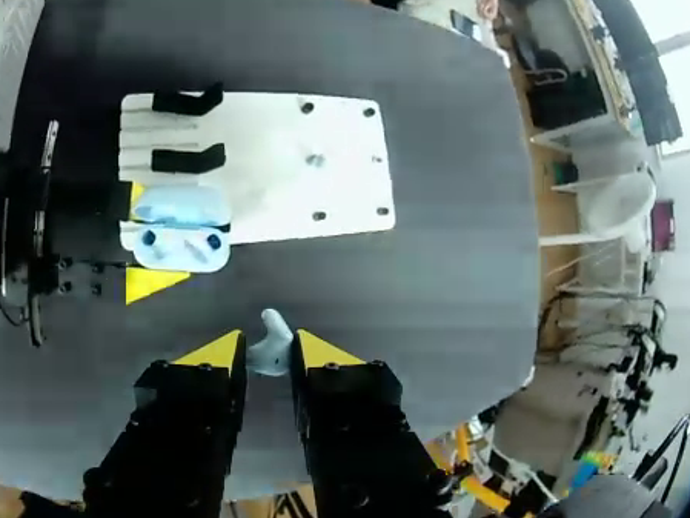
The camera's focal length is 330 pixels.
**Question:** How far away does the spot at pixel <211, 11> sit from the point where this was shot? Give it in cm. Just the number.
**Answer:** 27.7

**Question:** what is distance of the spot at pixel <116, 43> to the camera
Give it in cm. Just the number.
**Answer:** 23.0

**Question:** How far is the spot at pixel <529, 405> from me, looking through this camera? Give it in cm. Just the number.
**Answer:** 136.9

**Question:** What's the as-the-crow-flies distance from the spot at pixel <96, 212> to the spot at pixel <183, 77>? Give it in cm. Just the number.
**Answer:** 22.0

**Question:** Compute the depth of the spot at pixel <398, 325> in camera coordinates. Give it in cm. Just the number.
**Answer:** 40.2

